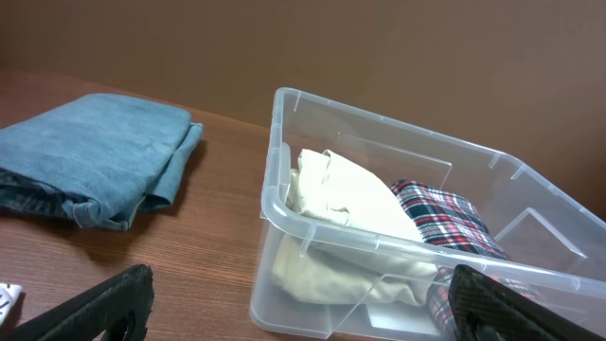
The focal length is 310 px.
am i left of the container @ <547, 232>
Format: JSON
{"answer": true}

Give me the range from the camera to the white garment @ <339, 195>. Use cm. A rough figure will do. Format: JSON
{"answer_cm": 34}

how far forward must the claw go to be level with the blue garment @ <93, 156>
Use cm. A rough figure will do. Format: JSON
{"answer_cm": 21}

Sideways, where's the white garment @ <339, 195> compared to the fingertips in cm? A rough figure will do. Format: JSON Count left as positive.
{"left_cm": -4}

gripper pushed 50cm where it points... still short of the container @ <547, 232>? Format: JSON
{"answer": false}

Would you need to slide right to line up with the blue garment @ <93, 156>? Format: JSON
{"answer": false}

